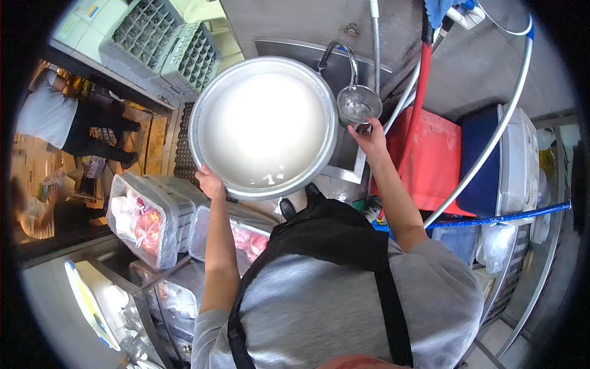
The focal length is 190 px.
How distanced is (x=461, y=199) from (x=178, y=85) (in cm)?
180.2

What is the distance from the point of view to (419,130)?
708 mm

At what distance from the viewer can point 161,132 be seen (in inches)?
50.13

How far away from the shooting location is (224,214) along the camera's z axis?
431mm

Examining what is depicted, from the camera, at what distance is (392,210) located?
0.375 m

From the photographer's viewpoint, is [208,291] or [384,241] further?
[208,291]

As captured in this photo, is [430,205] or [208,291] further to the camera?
[430,205]

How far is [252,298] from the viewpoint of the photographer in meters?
0.208

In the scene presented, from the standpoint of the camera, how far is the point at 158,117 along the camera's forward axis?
126.5cm

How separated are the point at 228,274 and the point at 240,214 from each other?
0.791 meters

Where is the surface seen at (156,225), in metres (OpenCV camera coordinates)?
(-0.667, 0.173, 0.691)

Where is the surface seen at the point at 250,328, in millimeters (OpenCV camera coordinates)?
(-55, 160, 169)

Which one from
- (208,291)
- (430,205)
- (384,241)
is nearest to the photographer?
(384,241)

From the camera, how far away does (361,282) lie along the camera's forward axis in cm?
18.2

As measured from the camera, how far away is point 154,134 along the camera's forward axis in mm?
1271

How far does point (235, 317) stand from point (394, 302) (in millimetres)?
189

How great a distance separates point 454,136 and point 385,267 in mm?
913

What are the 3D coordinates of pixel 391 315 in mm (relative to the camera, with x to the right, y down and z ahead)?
(89, 120, 134)

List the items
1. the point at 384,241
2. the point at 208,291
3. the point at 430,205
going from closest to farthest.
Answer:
the point at 384,241 → the point at 208,291 → the point at 430,205

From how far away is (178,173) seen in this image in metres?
1.241

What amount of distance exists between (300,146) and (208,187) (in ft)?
0.892

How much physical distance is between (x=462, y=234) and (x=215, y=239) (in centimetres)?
110.1
